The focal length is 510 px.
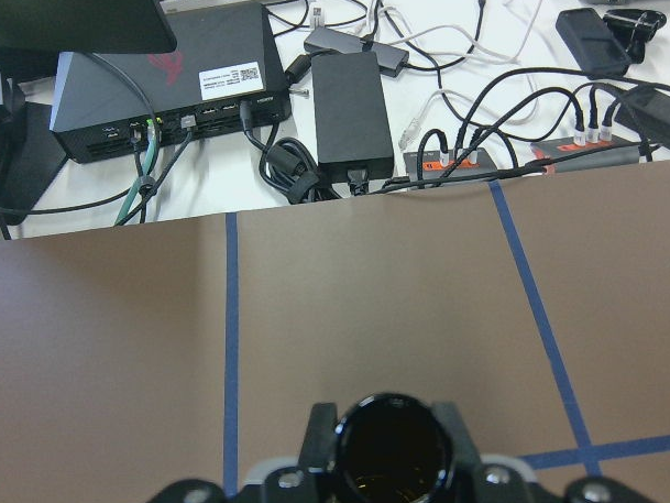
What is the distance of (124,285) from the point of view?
430 mm

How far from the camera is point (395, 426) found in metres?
0.14

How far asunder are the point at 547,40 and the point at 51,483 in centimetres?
74.0

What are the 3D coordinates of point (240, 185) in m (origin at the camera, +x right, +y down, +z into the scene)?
(-0.107, -0.075, 0.577)

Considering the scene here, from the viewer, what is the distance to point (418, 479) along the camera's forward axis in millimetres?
135

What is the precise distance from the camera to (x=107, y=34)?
46.4 cm

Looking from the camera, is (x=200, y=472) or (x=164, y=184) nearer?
(x=200, y=472)

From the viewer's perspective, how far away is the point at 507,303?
40.1 centimetres

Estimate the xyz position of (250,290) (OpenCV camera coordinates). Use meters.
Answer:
(-0.070, 0.032, 0.420)

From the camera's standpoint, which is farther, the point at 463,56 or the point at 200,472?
the point at 463,56

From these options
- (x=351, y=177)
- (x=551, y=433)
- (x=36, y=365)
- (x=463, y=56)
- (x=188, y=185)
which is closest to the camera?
(x=551, y=433)

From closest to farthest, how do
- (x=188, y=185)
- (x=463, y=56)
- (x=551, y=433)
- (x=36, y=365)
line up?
(x=551, y=433), (x=36, y=365), (x=188, y=185), (x=463, y=56)

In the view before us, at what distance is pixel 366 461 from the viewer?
0.447 ft

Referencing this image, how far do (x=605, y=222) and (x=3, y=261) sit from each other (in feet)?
1.72

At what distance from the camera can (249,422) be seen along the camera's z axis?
1.195ft

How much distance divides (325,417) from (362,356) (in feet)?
0.79

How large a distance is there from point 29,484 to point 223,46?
0.50 meters

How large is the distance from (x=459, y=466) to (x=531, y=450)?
0.845 feet

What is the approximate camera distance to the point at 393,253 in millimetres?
431

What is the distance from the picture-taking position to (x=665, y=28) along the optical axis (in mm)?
685

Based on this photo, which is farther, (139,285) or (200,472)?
(139,285)

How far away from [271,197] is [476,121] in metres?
0.27

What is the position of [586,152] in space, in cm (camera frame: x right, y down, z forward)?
(24.6, -9.7, 49.3)
